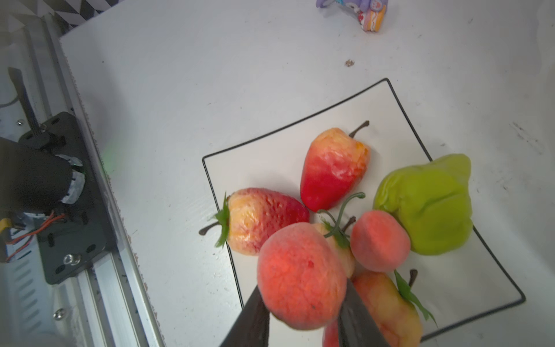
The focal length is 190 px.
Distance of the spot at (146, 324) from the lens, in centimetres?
18.7 centimetres.
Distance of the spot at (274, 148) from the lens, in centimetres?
22.3 centimetres.
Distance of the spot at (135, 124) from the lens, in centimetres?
25.3 centimetres.
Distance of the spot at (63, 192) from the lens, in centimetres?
19.9 centimetres.
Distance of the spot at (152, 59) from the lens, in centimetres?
28.1 centimetres.
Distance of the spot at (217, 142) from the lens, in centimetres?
23.4 centimetres.
